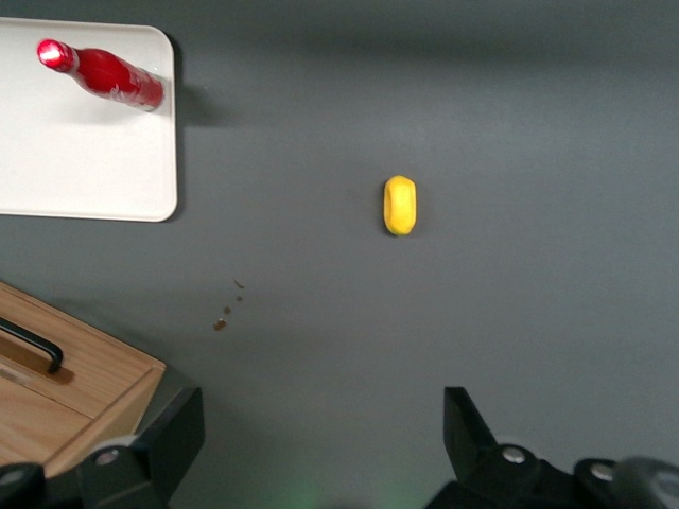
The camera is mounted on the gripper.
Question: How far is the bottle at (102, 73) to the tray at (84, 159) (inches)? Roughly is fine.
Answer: About 8 inches apart.

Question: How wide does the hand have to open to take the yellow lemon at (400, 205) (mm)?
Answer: Close to 47 millimetres.

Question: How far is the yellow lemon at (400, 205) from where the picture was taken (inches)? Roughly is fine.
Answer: Approximately 22 inches.

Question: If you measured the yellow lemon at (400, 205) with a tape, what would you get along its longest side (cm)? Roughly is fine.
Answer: It measures roughly 8 centimetres.

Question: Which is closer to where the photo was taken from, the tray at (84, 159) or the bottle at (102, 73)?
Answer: The bottle, by the look of it.

